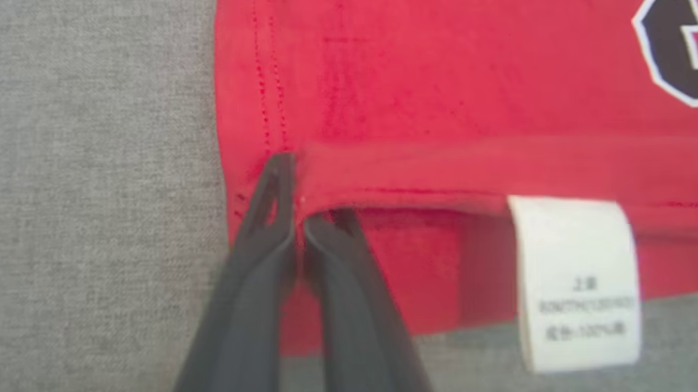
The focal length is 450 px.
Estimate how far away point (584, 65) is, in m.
0.14
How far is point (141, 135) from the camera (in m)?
0.13
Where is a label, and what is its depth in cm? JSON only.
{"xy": [579, 300], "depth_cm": 8.8}
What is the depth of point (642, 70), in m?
0.15
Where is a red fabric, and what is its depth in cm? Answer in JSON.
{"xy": [432, 57], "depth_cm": 14.2}
